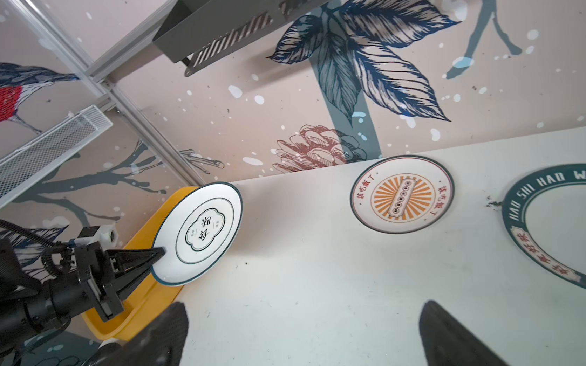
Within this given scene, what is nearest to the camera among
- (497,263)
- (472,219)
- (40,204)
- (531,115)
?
(497,263)

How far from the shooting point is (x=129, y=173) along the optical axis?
70.4 cm

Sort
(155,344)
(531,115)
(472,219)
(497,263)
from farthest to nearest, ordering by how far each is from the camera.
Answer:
(531,115) > (472,219) > (497,263) > (155,344)

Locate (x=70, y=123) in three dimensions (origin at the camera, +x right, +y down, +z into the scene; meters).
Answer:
(-0.485, -0.122, 0.539)

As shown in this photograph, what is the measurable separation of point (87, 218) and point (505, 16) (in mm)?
927

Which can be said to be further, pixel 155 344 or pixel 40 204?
pixel 40 204

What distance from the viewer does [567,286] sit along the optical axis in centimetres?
25.4

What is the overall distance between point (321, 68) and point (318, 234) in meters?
0.311

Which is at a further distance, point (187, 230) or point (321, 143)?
point (321, 143)

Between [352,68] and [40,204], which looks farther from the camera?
[40,204]

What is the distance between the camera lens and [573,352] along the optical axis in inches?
8.78

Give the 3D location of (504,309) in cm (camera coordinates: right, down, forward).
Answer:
(24.9, 13.9, 26.7)

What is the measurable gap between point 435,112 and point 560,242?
265 millimetres

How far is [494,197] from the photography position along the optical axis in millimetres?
354

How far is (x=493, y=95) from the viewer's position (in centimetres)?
39.1

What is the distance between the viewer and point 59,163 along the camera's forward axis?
50.4cm

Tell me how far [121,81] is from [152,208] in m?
0.344

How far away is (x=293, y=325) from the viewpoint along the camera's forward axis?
1.232 ft

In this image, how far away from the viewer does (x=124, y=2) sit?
49.6 centimetres

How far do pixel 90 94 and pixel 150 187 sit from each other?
0.272 m

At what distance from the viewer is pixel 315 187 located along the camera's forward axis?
1.866ft

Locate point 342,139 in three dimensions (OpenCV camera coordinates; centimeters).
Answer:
(11.9, -9.6, 55.6)

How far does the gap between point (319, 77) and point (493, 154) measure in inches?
13.80
